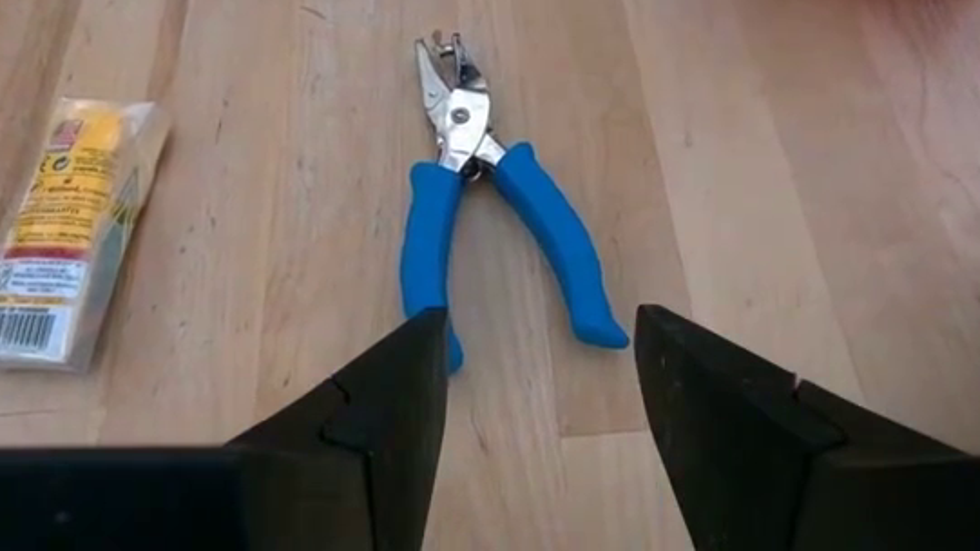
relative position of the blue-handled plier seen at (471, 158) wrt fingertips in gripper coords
Left by 1.6 cm; up by 0.6 cm; forward by 10.5 cm.
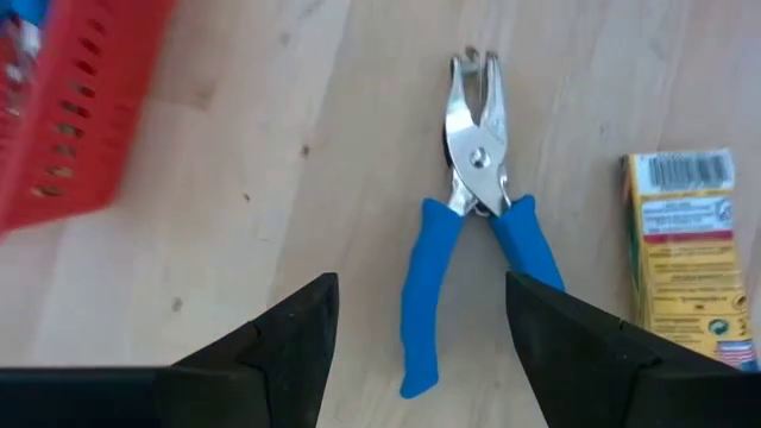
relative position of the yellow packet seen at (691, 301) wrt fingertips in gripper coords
Right by 10.0 cm; down by 1.9 cm; forward by 2.2 cm.
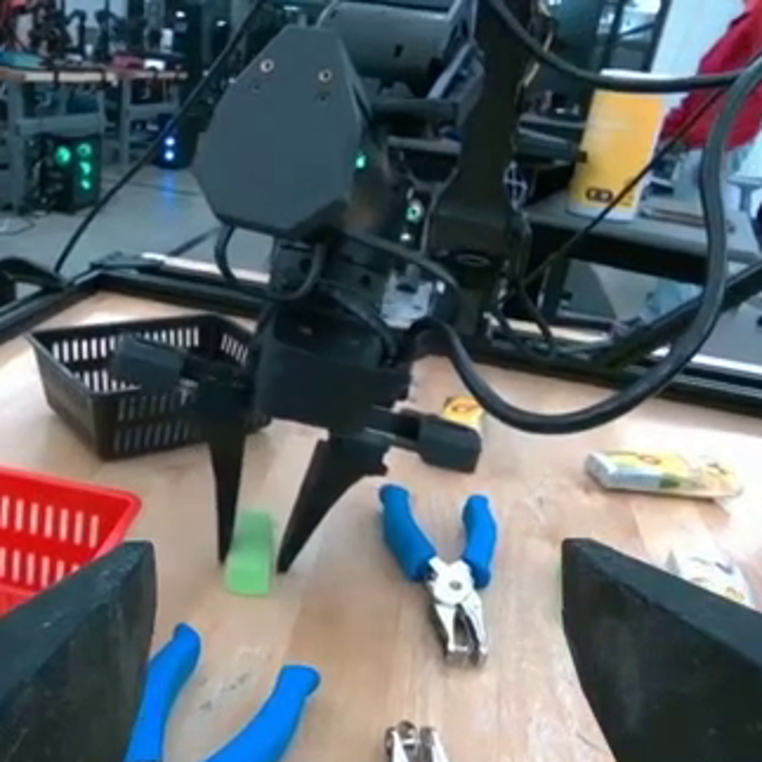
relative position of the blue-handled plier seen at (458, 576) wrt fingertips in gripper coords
Right by 7.7 cm; down by 13.8 cm; forward by 23.3 cm.
